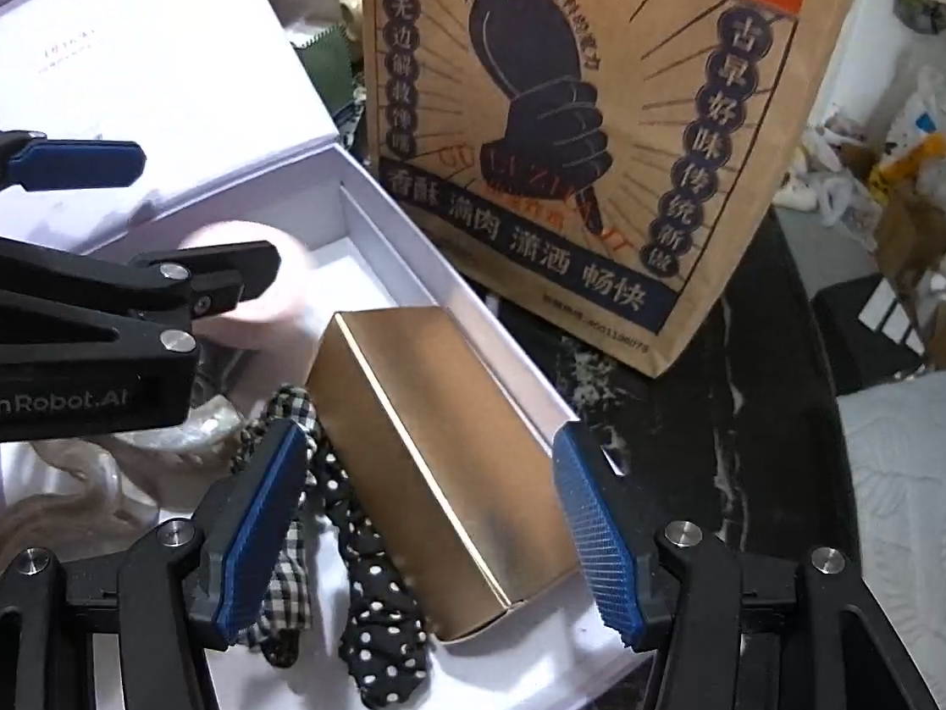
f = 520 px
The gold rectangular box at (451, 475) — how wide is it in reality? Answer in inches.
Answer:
2.2
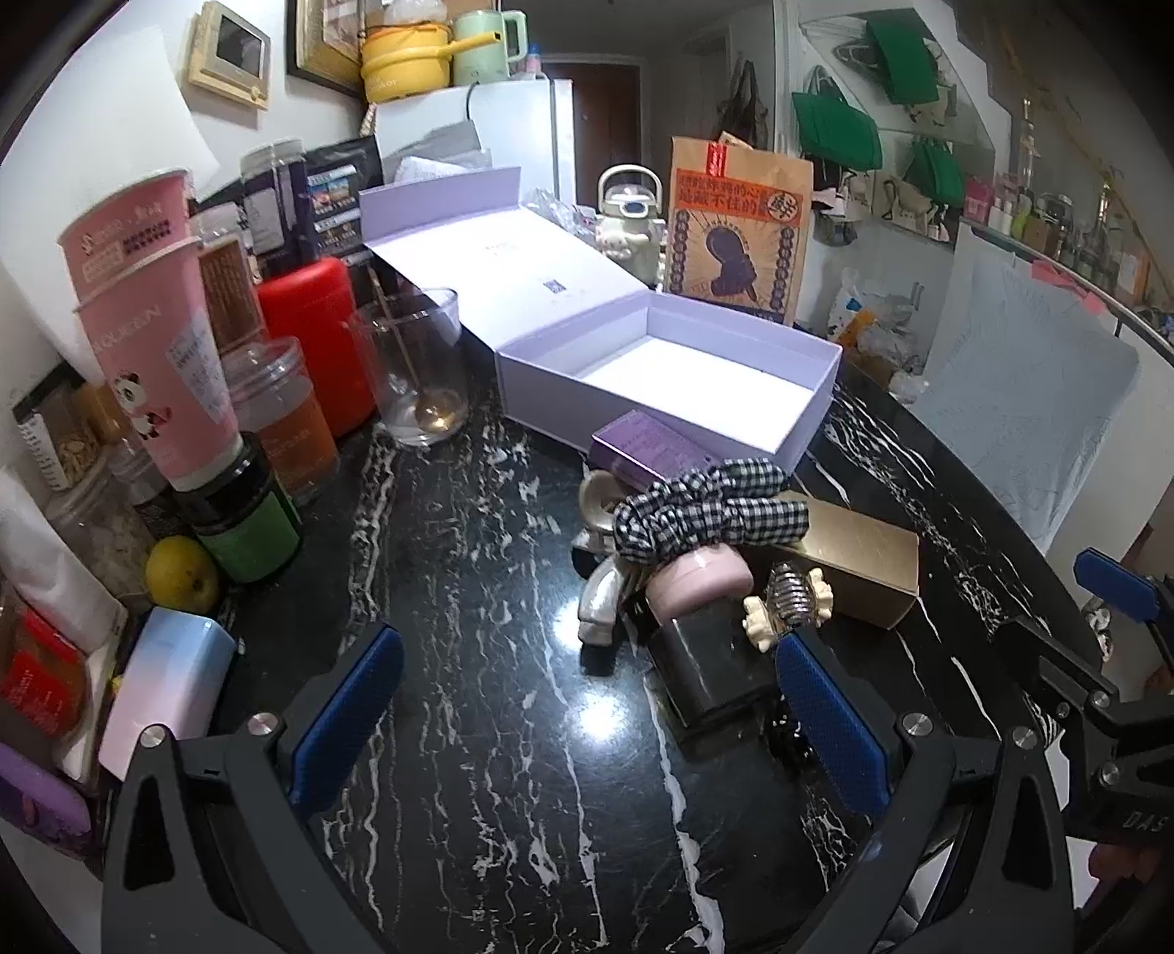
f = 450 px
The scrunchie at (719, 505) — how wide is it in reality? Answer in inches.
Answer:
1.4
